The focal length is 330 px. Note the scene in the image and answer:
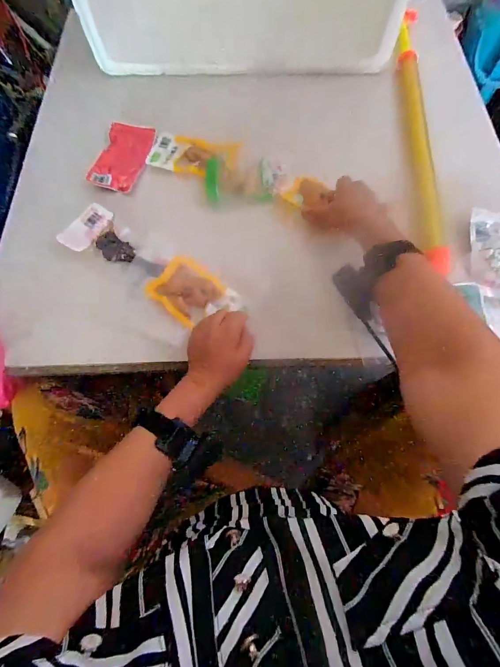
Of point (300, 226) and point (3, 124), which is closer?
point (300, 226)

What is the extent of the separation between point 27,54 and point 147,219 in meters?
0.88

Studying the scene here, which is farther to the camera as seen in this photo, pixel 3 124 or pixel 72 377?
pixel 3 124

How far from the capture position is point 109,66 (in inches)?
23.39

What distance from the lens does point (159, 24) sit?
1.869ft

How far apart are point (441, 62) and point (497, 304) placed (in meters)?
0.55

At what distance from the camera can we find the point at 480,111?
56.6cm

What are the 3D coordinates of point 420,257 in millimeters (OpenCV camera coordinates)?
(177, -79, 341)

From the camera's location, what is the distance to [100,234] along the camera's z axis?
478mm

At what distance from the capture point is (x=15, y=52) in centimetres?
88.4

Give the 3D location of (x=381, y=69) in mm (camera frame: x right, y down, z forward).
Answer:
(238, -477, 593)

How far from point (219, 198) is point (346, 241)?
0.21 m

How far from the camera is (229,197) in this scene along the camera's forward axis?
0.52 m

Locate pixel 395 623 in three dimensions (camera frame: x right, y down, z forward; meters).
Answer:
(0.075, 0.151, 0.170)

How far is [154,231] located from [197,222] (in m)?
0.07

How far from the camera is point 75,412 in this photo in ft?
1.42

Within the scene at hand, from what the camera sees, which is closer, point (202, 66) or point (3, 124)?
point (202, 66)

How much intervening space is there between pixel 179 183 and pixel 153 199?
0.05 metres

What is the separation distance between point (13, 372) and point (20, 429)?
0.253 feet

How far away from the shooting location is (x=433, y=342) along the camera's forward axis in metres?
0.30

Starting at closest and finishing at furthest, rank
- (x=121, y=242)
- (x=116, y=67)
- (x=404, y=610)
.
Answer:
(x=404, y=610), (x=121, y=242), (x=116, y=67)

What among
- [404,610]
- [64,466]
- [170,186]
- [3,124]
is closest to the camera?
[404,610]

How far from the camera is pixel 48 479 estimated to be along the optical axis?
0.41m
